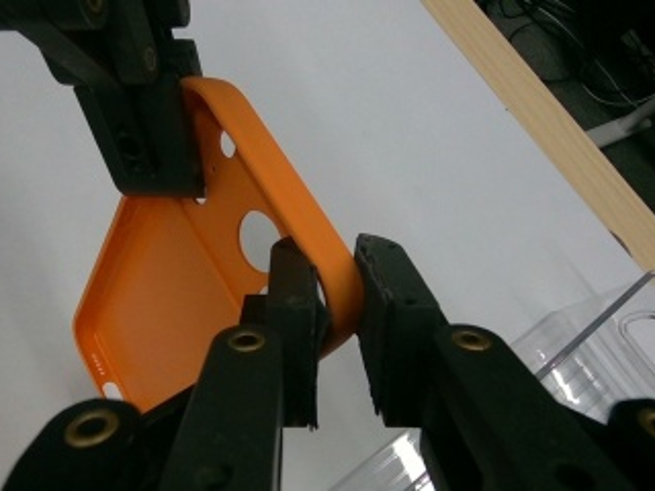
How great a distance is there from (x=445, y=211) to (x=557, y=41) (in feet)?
5.464

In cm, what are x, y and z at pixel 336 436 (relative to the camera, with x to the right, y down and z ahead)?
(0.5, 10.3, 23.9)

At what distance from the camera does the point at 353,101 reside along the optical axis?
341 millimetres

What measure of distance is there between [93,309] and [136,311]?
0.096 ft

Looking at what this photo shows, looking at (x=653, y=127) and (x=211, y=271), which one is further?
(x=653, y=127)

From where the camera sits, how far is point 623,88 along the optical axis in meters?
1.640

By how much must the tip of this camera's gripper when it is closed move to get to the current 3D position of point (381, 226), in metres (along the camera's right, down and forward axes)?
(0.035, -0.019, 0.190)

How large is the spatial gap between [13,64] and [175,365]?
0.236 meters

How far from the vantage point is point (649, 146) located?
154.8 centimetres

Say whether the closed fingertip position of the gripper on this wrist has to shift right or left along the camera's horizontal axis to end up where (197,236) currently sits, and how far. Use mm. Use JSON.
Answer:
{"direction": "left", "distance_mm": 36}

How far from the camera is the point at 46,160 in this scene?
0.810ft

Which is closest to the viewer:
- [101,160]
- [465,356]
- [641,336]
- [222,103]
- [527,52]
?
[465,356]

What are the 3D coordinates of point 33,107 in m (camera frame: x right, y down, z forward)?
(-0.179, -0.084, 0.257)

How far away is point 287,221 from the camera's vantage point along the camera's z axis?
0.085m

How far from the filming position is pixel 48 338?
0.696 ft

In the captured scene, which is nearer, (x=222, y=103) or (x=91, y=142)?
(x=222, y=103)

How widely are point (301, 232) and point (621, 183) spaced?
452 millimetres

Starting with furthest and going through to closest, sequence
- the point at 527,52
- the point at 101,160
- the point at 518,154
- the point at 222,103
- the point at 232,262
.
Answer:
the point at 527,52, the point at 518,154, the point at 101,160, the point at 232,262, the point at 222,103

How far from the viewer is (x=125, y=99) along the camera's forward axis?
9.2cm

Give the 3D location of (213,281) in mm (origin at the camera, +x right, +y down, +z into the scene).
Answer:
(-32, 10, 122)

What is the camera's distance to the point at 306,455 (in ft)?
0.755

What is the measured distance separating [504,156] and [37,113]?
335mm

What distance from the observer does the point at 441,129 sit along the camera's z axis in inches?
14.06

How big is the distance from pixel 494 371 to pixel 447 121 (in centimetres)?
33.0

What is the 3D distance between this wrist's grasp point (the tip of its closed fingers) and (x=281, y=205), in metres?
0.032

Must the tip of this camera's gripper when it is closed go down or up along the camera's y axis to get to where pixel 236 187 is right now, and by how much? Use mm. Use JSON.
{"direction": "up", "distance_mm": 19}

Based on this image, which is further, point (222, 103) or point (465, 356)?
point (222, 103)
